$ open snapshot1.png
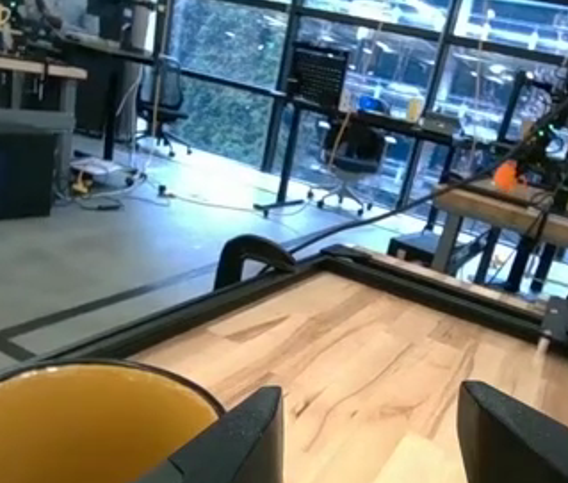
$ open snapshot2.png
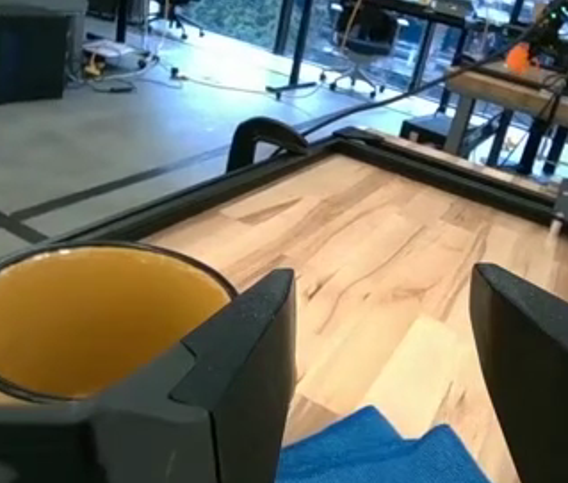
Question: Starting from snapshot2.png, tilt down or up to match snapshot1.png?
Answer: up

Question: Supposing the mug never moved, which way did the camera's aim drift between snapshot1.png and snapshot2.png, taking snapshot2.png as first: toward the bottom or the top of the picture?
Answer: the top

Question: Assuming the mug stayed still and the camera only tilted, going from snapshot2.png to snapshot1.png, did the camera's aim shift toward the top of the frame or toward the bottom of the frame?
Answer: toward the top of the frame

